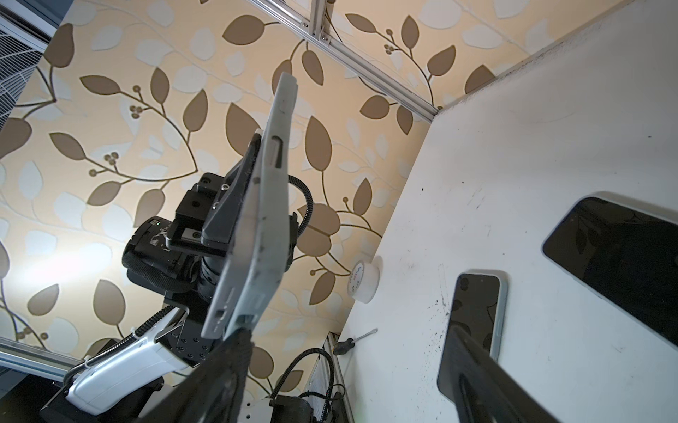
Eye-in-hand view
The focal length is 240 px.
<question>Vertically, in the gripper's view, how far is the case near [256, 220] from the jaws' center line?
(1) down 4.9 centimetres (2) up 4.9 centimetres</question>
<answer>2</answer>
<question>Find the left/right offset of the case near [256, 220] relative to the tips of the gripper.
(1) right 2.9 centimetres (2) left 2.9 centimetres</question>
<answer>2</answer>
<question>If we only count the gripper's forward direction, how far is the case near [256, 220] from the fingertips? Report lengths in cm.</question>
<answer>0.6 centimetres.</answer>
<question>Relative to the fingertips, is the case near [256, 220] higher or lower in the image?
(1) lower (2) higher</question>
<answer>2</answer>
